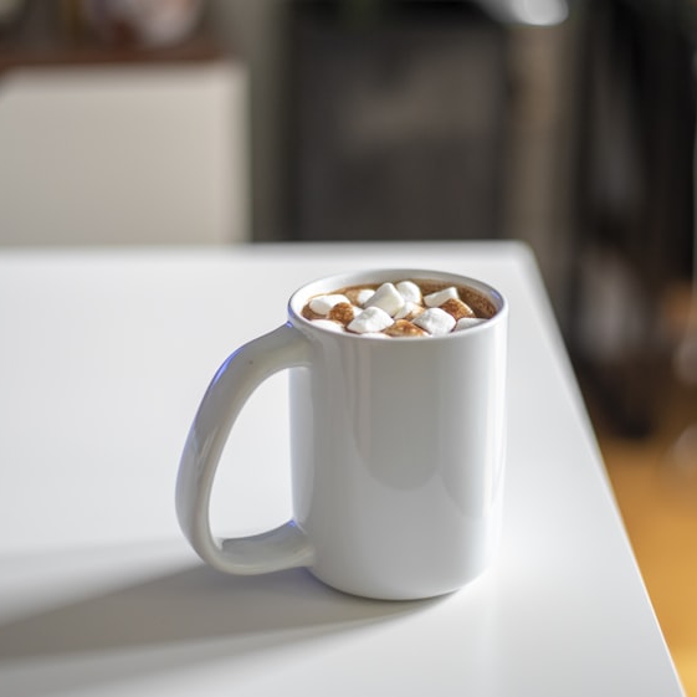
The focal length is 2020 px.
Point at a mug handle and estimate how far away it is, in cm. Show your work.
Position in the image: (211, 449)
Endpoints: (229, 573), (246, 344)
Apparent size = √((246 - 229)² + (573 - 344)²) = 230 px
Physical size ≈ 9.4 cm
Depth = focal length × physical size / apparent size = 2020 × 9.4 / 230 = 82.6 cm
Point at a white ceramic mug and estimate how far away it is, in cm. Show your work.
Position in the image: (368, 451)
Endpoints: (186, 536), (505, 382)
Apparent size = √((505 - 186)² + (536 - 382)²) = 354 px
Physical size ≈ 14.5 cm
Depth = focal length × physical size / apparent size = 2020 × 14.5 / 354 = 82.7 cm
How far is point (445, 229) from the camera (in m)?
1.88
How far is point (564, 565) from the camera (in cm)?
86.6
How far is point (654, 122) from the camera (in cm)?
179.1
